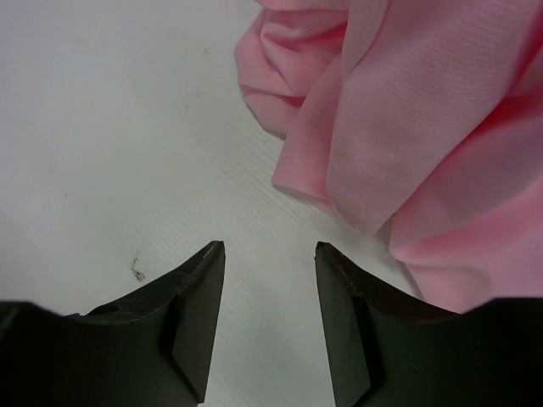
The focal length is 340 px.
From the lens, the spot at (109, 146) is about 24.2 centimeters away.
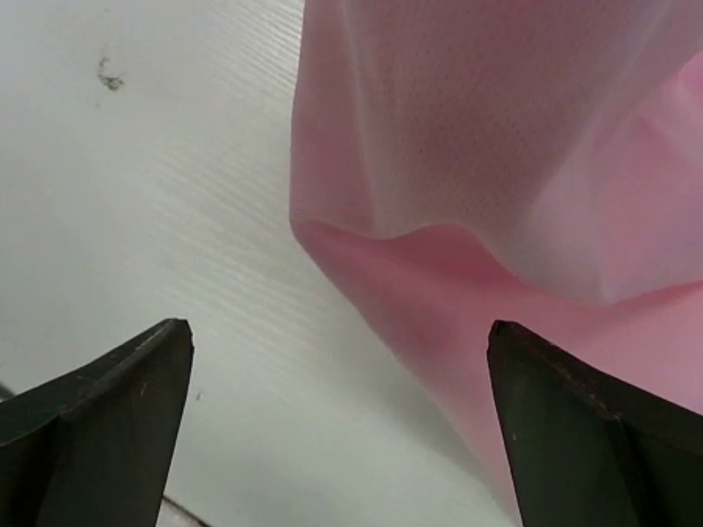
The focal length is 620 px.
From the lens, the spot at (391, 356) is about 25.1 centimeters away.
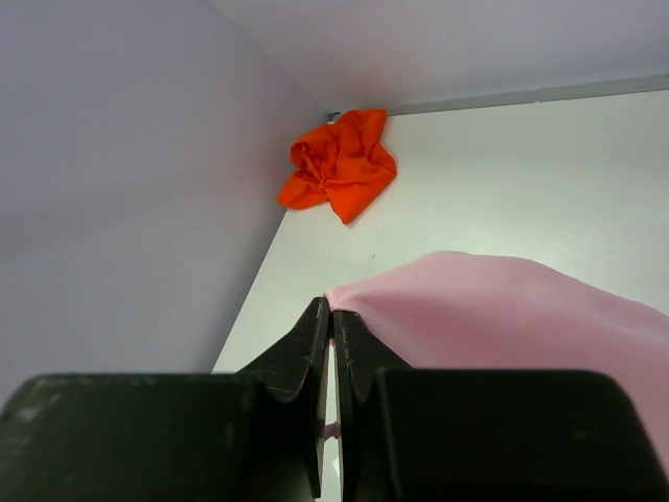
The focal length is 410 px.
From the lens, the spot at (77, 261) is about 68.0 centimeters away.
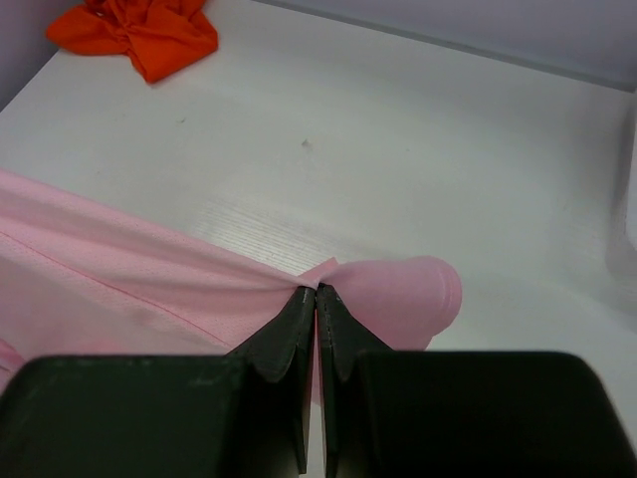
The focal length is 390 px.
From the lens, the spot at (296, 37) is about 64.7 centimeters away.
